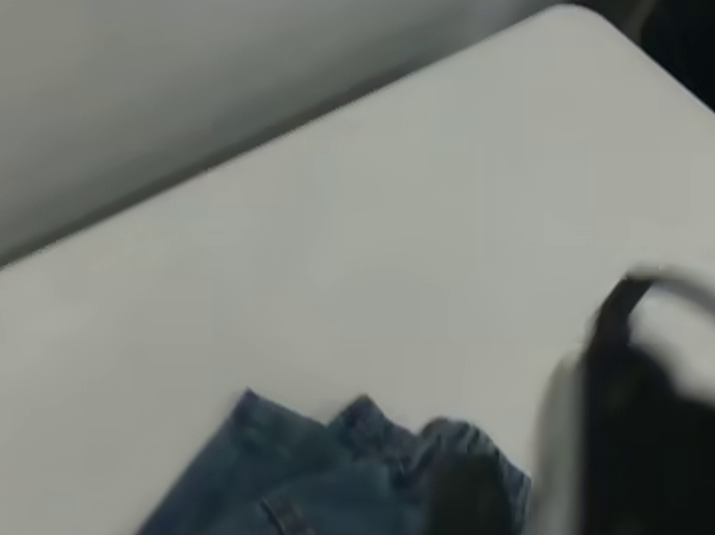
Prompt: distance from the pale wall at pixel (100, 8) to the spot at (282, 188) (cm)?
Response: ~14.4 cm

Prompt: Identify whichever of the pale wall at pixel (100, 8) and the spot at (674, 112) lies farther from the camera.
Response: the spot at (674, 112)

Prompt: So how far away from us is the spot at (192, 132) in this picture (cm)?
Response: ~72.2 cm

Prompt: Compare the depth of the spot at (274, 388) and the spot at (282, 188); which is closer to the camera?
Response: the spot at (274, 388)

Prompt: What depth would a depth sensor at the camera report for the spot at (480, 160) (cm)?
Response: ~71.3 cm

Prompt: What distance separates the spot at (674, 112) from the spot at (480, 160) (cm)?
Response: ~15.3 cm

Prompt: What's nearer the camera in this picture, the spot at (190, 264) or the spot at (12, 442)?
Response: the spot at (12, 442)

